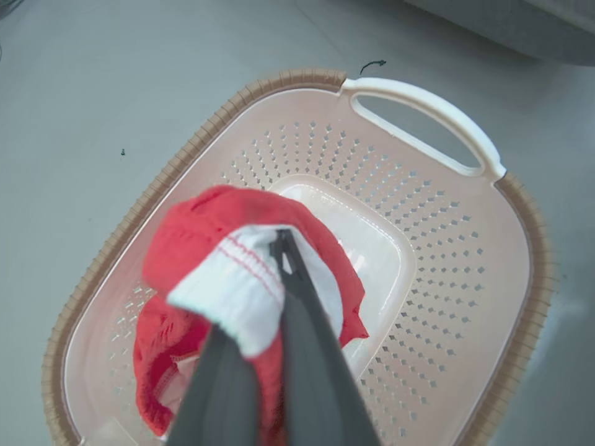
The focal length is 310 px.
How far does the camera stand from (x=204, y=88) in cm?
37.9

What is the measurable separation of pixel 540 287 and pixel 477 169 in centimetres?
7.8

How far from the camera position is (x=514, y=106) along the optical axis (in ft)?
1.196

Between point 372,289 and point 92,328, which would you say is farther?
point 372,289

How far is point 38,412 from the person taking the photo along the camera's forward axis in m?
0.314

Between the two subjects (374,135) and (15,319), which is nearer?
(374,135)

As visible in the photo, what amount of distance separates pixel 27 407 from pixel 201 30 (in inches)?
20.20

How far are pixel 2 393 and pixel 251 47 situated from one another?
0.520 m

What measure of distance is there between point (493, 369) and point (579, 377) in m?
0.236

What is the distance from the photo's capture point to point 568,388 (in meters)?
0.312

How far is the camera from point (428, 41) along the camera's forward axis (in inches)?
14.98

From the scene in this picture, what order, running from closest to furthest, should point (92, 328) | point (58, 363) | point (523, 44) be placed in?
point (58, 363) < point (92, 328) < point (523, 44)

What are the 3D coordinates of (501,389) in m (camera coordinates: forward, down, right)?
(0.169, 0.091, 0.111)

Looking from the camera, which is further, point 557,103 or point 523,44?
point 557,103

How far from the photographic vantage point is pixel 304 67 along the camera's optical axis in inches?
14.99

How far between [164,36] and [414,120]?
35.1cm

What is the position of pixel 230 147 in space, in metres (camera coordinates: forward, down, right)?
(0.227, -0.058, -0.051)

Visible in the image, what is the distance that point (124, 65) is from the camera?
387 mm

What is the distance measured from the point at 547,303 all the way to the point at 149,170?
15.34 inches

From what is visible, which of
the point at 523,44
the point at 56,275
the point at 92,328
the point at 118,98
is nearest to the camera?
the point at 92,328

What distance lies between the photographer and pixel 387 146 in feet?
0.747

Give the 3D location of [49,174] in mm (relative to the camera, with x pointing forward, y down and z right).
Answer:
(362, -62, -318)

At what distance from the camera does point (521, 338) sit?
0.573 feet
